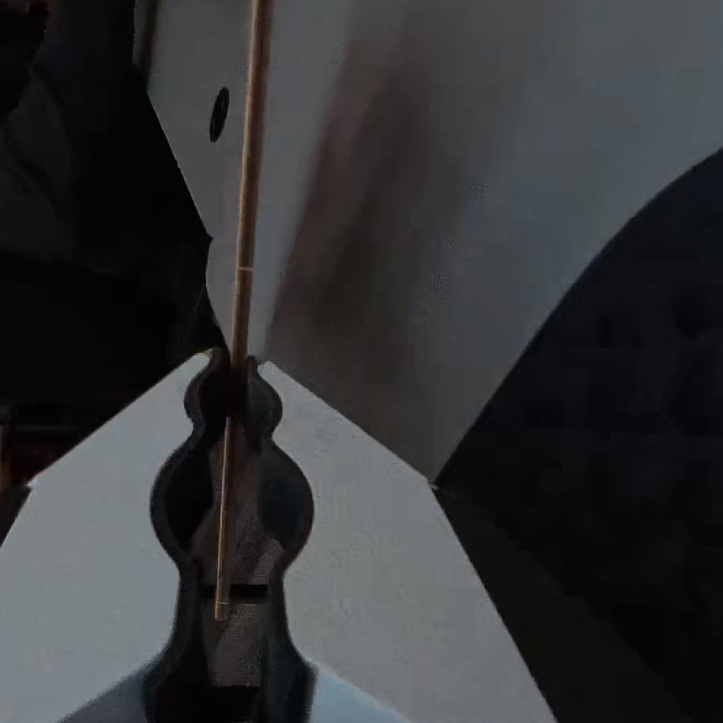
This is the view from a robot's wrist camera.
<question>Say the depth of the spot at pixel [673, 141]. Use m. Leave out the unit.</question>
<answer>0.154</answer>
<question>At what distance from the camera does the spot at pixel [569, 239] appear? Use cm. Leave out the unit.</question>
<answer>17.2</answer>
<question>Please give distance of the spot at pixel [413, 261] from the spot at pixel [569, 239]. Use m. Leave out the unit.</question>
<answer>0.063</answer>
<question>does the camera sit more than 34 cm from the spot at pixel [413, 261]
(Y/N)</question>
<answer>N</answer>
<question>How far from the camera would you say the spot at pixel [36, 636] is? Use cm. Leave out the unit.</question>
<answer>6.6</answer>
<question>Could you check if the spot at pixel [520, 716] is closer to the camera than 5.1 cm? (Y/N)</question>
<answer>N</answer>
